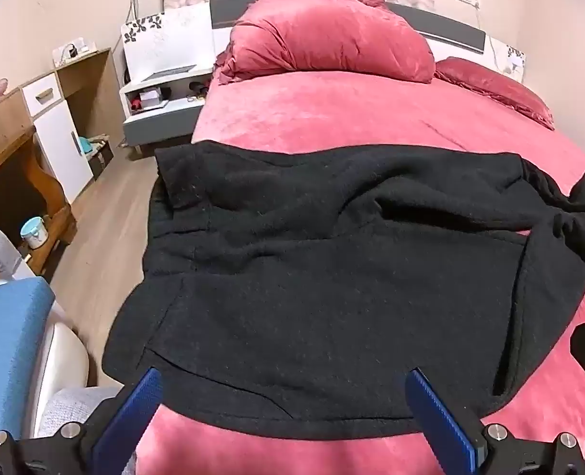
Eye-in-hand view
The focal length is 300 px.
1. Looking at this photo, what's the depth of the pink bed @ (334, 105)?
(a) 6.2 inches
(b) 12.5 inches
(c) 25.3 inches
c
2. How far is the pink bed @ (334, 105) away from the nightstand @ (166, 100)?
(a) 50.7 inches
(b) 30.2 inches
a
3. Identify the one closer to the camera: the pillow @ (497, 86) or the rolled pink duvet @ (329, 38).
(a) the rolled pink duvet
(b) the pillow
a
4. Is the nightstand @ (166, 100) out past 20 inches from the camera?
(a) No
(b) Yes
b
